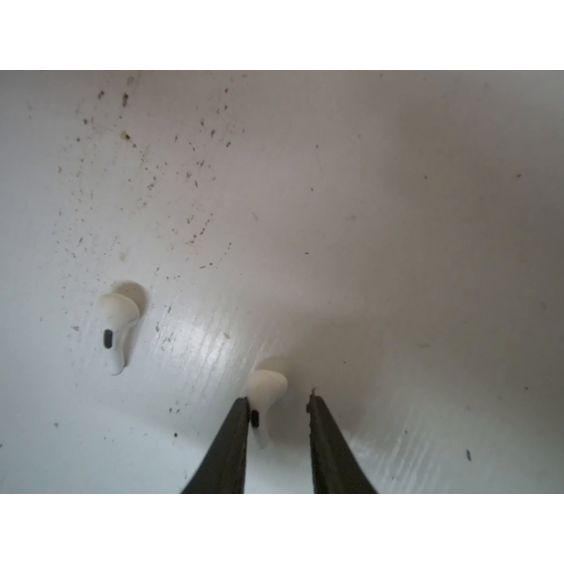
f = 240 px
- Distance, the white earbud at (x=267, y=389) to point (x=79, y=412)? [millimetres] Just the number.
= 85
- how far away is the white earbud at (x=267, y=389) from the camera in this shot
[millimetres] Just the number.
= 101
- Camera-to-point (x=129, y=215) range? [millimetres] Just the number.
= 97
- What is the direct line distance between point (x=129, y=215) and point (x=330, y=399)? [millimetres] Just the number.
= 113
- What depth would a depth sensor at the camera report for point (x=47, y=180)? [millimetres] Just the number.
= 97
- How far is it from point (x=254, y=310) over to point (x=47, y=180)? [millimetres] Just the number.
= 101
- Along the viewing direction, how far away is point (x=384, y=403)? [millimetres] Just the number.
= 104
